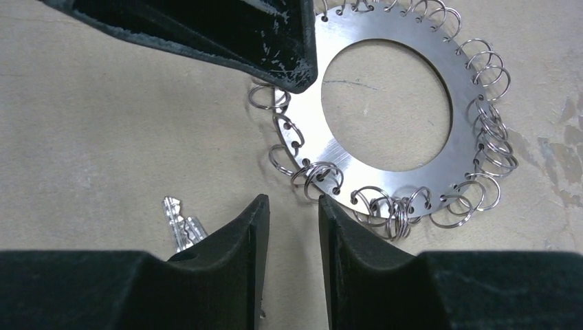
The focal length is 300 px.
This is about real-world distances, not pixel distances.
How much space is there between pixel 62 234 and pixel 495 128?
252 mm

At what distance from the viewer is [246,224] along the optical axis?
0.332 feet

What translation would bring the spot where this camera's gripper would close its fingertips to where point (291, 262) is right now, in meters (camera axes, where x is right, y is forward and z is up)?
(-0.001, 0.003, -0.032)

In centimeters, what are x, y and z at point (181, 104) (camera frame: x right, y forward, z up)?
(-6.3, 16.0, 3.5)

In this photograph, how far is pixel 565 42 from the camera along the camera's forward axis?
0.736 feet

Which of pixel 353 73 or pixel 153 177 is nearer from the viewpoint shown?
pixel 153 177

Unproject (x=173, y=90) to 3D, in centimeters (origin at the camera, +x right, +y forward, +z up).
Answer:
(-6.7, 16.1, 4.3)

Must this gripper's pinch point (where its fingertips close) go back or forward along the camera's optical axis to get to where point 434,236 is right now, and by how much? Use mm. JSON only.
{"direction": "forward", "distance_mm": 21}

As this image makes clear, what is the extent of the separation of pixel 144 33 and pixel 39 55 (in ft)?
0.393

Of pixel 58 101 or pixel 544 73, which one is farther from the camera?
pixel 544 73

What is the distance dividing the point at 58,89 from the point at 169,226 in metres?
0.091

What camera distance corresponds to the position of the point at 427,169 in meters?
0.177

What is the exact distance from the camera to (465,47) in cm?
20.4

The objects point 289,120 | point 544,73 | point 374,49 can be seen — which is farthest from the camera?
point 544,73

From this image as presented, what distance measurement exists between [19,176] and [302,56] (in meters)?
0.144

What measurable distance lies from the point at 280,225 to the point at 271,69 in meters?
0.082

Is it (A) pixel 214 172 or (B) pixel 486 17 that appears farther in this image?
(B) pixel 486 17

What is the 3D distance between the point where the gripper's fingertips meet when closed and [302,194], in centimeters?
1.3

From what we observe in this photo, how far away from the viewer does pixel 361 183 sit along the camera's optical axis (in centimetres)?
16.9

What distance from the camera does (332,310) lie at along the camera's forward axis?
0.098 meters

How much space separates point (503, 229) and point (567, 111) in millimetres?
106

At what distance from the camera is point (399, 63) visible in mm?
192

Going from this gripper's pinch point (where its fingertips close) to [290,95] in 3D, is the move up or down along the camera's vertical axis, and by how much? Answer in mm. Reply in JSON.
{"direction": "up", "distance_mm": 58}

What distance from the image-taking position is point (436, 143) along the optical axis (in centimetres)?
18.5

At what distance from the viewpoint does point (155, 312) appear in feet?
0.122

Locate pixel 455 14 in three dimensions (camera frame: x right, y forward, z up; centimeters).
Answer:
(11.3, 21.0, 11.0)

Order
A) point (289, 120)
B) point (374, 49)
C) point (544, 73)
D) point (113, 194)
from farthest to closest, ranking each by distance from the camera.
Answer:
point (544, 73) → point (374, 49) → point (289, 120) → point (113, 194)
